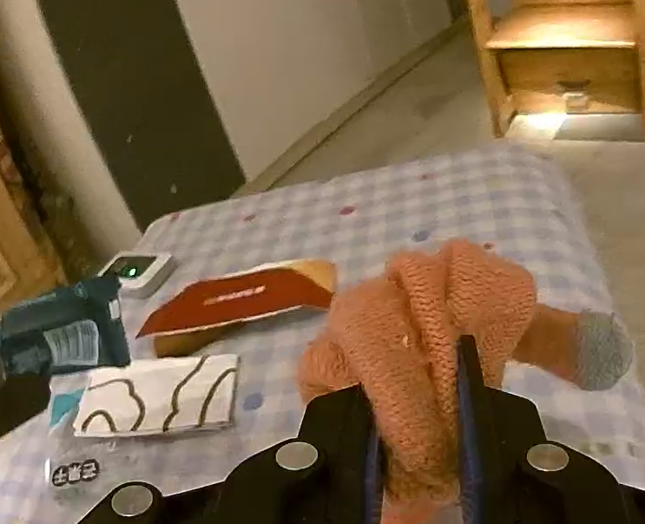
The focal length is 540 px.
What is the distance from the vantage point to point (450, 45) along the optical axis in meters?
2.280

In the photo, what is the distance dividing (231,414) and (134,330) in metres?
0.170

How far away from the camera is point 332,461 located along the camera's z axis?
82 millimetres

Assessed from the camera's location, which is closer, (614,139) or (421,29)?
(614,139)

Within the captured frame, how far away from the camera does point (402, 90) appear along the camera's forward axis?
197.6cm

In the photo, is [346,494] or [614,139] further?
[614,139]

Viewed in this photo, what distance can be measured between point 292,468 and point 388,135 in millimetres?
1662

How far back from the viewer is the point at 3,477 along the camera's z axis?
0.354 m

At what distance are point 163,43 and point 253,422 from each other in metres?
1.177

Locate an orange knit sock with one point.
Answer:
[438, 317]

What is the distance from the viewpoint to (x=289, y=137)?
1.660 m

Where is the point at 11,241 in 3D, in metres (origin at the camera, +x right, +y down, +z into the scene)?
(-0.781, -0.035, 1.172)

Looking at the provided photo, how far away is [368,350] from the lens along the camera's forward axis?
0.354 feet

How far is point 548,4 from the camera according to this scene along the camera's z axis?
139.8cm

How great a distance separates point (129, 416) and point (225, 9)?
131.4 cm

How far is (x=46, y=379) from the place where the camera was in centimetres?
19.7

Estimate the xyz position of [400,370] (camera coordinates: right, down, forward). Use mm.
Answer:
(15, 21, 104)

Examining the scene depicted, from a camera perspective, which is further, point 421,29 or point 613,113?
point 421,29
